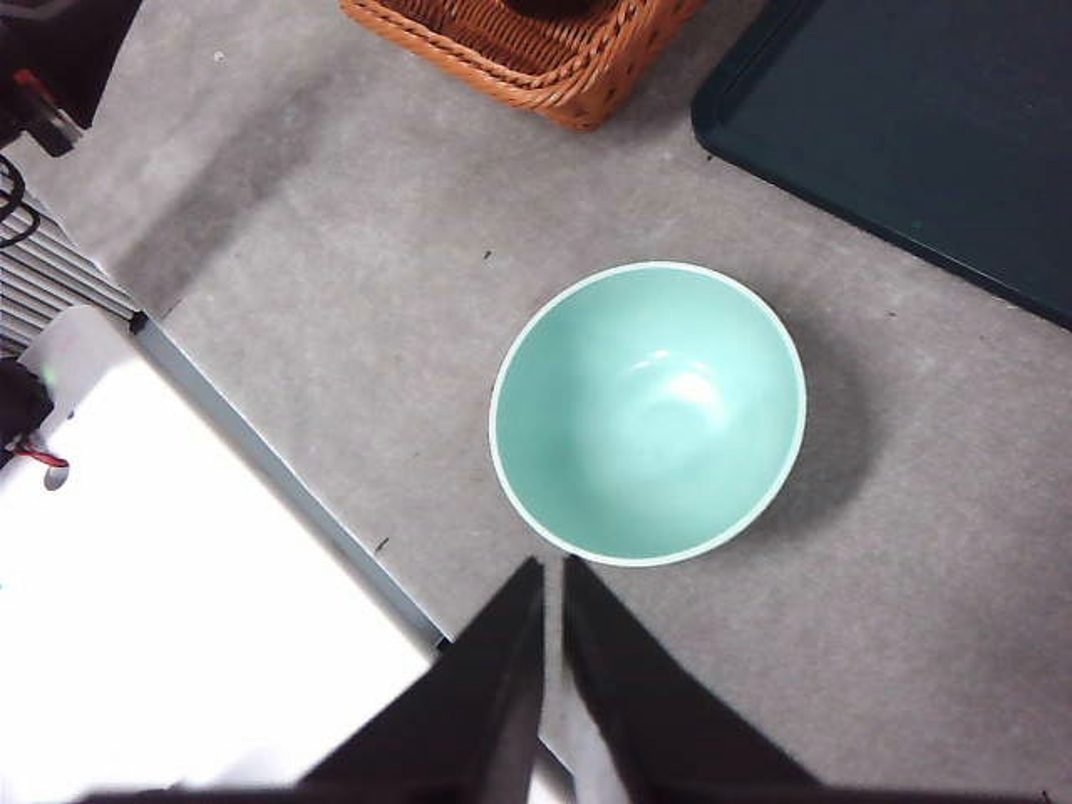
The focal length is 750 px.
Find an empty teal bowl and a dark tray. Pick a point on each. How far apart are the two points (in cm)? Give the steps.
Empty teal bowl: pixel (647, 412), depth ≈ 33.0 cm
Dark tray: pixel (915, 126), depth ≈ 33.6 cm
Gap in the image plane ≈ 17.4 cm
Depth gap = 33.6 − 33.0 = 0.6 cm
Total distance = √(gap in the image plane² + depth gap²) = √(17.4² + 0.6²) = 17.4 cm
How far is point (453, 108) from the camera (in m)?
0.443
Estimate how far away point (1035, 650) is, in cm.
25.9
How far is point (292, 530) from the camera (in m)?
0.379
